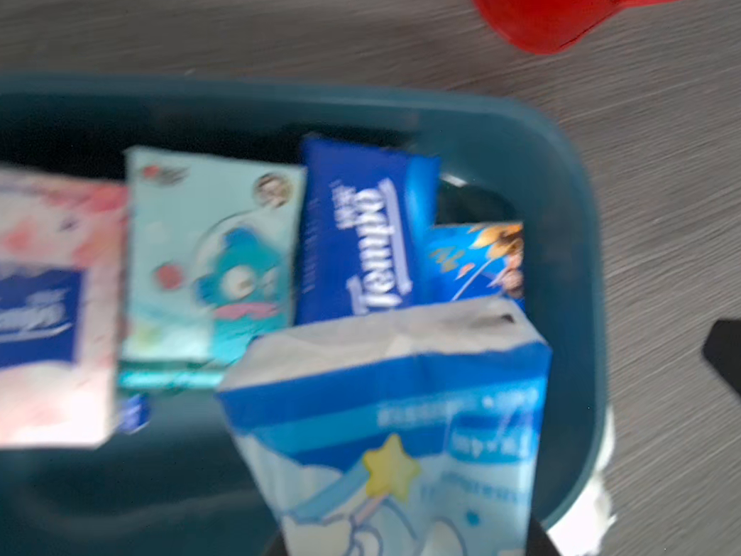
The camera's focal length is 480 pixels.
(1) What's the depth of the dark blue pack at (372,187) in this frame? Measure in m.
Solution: 0.168
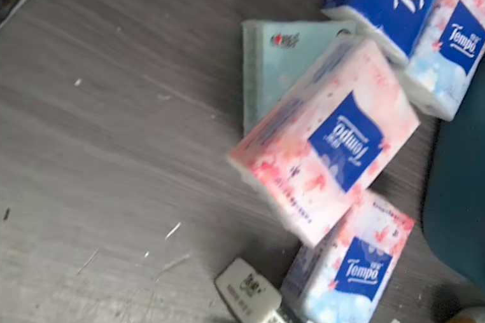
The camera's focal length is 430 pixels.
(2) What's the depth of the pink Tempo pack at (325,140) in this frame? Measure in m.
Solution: 0.171
